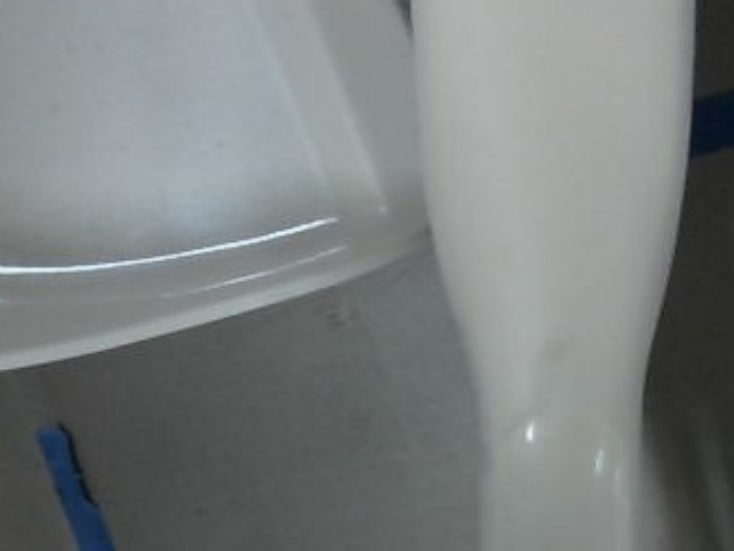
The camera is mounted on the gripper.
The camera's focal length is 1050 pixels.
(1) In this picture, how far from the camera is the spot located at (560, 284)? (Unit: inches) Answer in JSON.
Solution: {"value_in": 5.3}
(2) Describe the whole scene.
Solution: A smooth, glossy off-white object that narrows towards the bottom stands out on the right, in front of a dull grey surface. At the upper left is part of a pale, shiny, translucent-looking item with a curved edge. Bits of blue show at the lower left and the right edge.
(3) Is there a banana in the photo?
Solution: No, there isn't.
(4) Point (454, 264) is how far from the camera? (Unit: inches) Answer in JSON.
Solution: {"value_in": 5.7}
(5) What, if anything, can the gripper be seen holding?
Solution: Nothing that can be made out.
